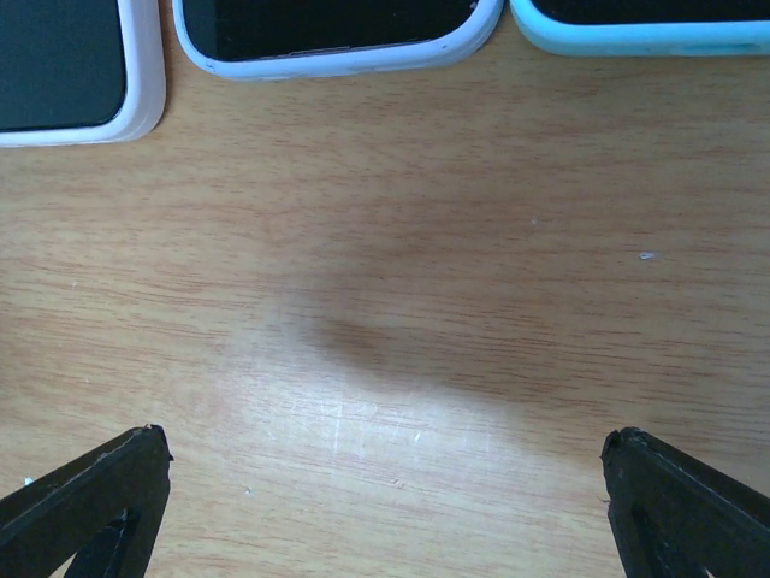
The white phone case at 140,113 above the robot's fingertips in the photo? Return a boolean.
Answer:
true
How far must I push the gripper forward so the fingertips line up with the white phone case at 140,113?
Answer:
2.1 in
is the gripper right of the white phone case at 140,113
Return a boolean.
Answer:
true
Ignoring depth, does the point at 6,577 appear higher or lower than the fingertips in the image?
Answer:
lower
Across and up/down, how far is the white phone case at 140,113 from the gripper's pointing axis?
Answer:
left: 2.4 in, up: 2.3 in
